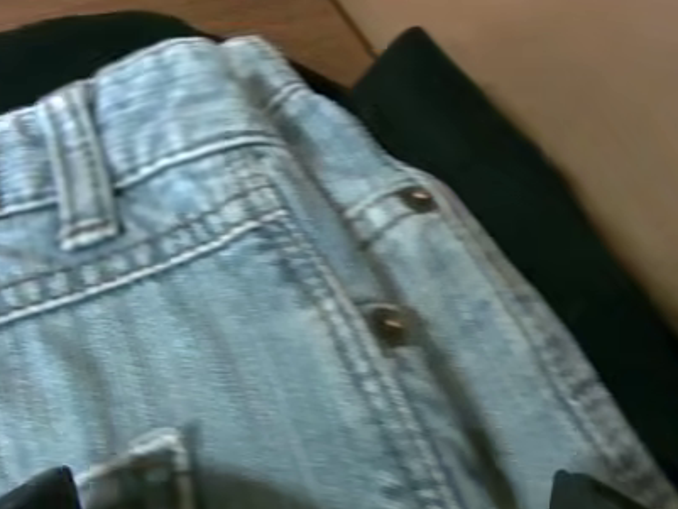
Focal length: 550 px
Input: Does the denim at x=102, y=264 sit right of your fingertips? (yes/no)
Output: no
Input: what vertical direction in the picture gets the gripper away from the denim at x=102, y=264, down or up?
Output: down
Input: If the camera-carrying gripper advances 2 centimeters, do the fingertips travel past the point even with the denim at x=102, y=264? (yes/no)
Output: no
